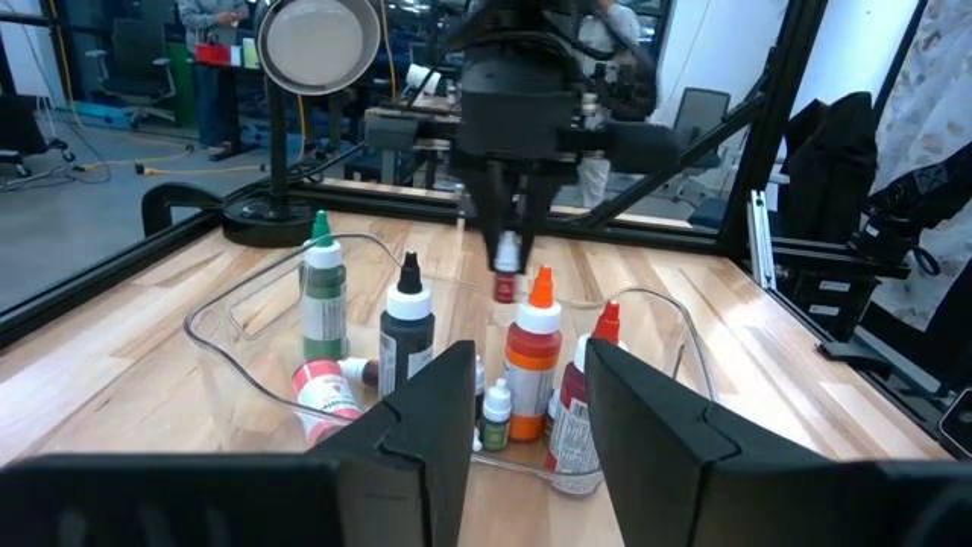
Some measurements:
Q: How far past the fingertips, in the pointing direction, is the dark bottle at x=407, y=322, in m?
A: 0.177 meters
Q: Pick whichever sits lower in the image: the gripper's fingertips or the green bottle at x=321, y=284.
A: the gripper's fingertips
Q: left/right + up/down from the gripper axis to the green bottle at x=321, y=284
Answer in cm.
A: 13.6 centimeters left / 7.3 centimeters down
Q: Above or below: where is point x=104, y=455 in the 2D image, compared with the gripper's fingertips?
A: below
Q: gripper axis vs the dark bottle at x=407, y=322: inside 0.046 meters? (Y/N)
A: N
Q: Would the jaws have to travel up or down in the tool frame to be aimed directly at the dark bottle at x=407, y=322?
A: down
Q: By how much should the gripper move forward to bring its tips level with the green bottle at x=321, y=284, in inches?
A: 9.6 inches
